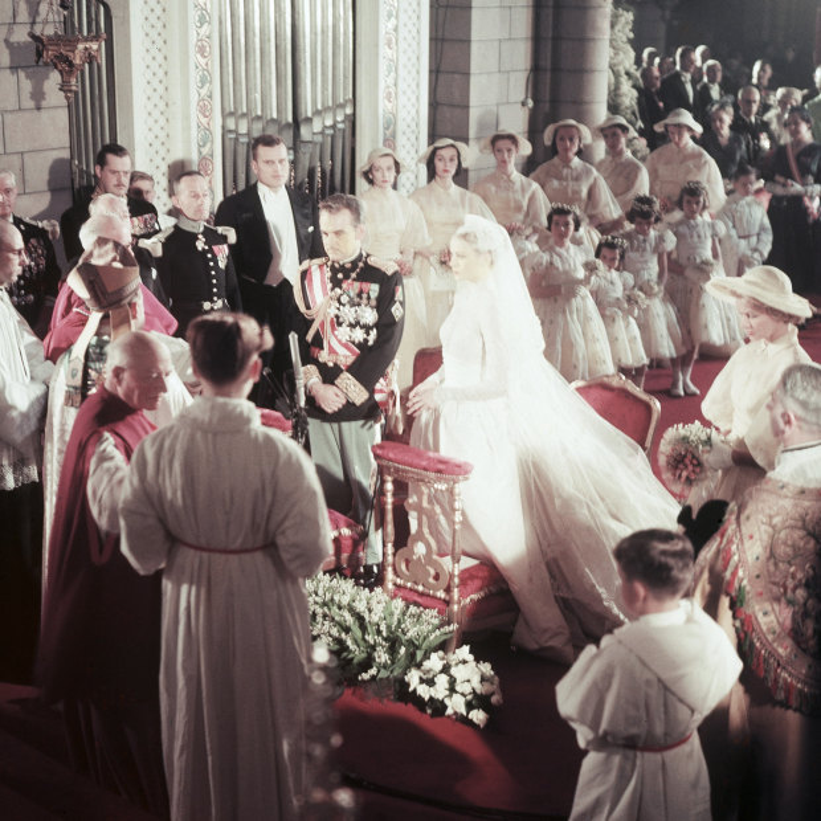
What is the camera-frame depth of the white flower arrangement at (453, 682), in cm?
478.9
